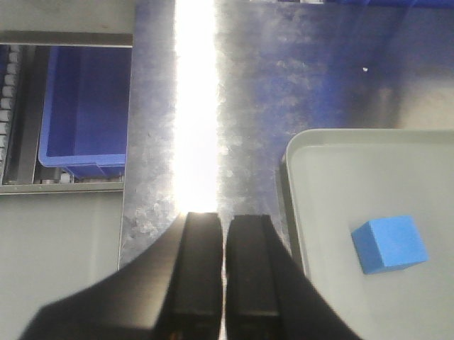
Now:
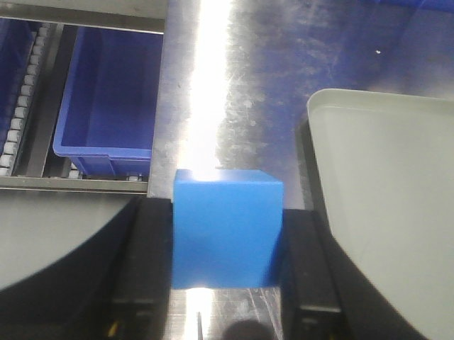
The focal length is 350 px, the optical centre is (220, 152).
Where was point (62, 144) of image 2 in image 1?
[48, 154]
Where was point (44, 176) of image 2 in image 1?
[35, 179]
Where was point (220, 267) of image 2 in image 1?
out of view
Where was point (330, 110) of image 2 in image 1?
[312, 151]
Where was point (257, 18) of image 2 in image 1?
[233, 40]
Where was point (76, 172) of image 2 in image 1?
[68, 175]
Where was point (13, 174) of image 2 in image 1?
[4, 180]
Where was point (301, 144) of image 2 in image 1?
[282, 195]
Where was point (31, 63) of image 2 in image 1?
[10, 60]
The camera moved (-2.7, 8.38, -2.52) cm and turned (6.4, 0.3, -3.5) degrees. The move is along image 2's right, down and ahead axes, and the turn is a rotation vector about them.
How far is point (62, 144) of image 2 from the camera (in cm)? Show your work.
Same point in image 1: (48, 154)
Lens distortion: small
With the camera's turn undone = (48, 154) rotated by (-6.4, -0.3, 3.5) degrees = (44, 183)
Disparity in y = 183 - 144 = 39 px
Pixels from centre = 183 - 152 = 31 px
Depth = (focal length * move down - pixels from centre * move ahead) / disparity = (350 * 8.38 - 31 * (-2.52)) / 39 = (2933 - (-78.12)) / 39 = 3011.12 / 39 = 77.2 cm
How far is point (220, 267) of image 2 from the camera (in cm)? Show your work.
Same point in image 1: out of view, so can't triangulate
Depth ≈ 11.0 cm
